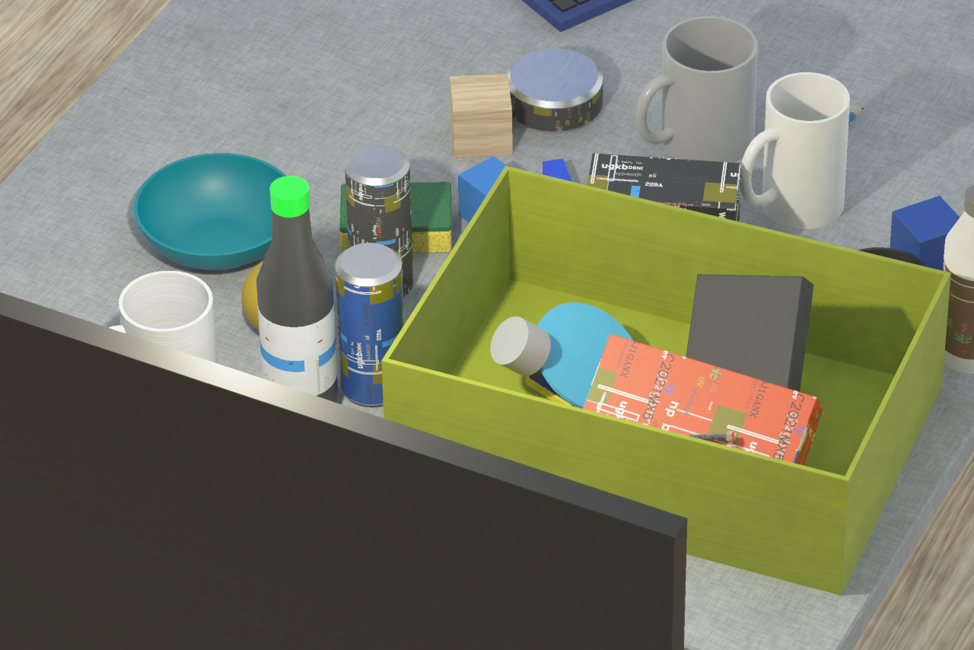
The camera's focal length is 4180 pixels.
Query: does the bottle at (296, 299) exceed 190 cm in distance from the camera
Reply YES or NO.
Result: YES.
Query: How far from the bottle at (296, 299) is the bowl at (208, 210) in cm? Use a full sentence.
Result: Measured in 3D, the distance from the bowl at (208, 210) to the bottle at (296, 299) is 32 cm.
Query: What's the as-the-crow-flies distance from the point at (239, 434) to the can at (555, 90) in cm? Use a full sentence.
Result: The Euclidean distance from the point at (239, 434) to the can at (555, 90) measures 91 cm.
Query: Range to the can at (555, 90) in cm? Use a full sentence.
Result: Relative to the camera, the can at (555, 90) sits at a depth of 364 cm.
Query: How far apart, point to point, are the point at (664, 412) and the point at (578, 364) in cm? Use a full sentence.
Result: The segment joining the point at (664, 412) and the point at (578, 364) has a length of 13 cm.
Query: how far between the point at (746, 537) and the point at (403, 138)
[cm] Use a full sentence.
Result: A straight line from the point at (746, 537) to the point at (403, 138) would be 61 cm long.
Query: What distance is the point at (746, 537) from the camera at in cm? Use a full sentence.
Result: Measured from the camera, the point at (746, 537) is 321 cm away.
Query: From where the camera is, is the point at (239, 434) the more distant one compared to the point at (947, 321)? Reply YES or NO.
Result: NO.
